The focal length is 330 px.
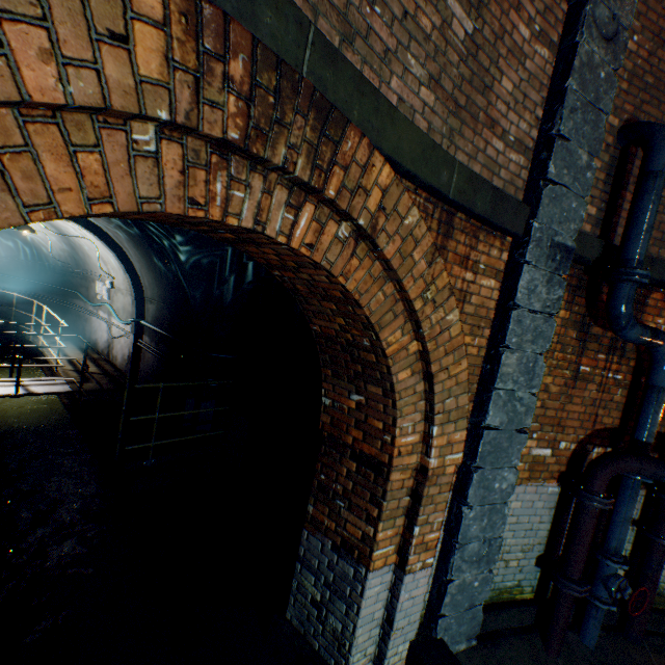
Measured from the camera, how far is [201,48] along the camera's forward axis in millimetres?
1130

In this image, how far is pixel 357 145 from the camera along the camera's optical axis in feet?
5.81

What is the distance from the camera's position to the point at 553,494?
393cm

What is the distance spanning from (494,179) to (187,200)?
2.62 m

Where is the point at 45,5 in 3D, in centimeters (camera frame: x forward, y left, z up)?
(83, 71, 81)

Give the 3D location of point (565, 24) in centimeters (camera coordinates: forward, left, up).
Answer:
(295, -207, 273)

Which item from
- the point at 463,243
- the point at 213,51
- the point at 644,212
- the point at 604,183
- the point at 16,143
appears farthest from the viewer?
the point at 604,183

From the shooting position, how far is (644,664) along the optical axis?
3891 millimetres

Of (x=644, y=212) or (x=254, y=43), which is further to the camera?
(x=644, y=212)

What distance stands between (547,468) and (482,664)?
6.97 ft

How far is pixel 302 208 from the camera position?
5.85ft

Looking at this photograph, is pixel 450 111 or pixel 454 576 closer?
pixel 450 111

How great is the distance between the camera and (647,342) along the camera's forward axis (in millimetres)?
3438

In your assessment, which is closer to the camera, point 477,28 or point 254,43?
point 254,43

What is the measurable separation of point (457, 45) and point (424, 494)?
3.51 meters

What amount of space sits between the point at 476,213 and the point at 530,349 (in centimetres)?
144

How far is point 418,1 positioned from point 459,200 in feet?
4.01

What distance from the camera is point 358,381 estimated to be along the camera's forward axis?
294 cm

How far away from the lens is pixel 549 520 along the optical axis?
3.97 metres

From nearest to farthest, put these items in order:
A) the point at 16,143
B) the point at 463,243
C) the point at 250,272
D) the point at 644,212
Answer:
the point at 16,143
the point at 463,243
the point at 644,212
the point at 250,272

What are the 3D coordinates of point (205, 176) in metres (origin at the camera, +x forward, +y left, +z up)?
(1.38, 0.53, 0.65)

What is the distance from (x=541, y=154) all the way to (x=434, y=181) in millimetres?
1441

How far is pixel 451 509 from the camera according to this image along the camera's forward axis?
3281 millimetres
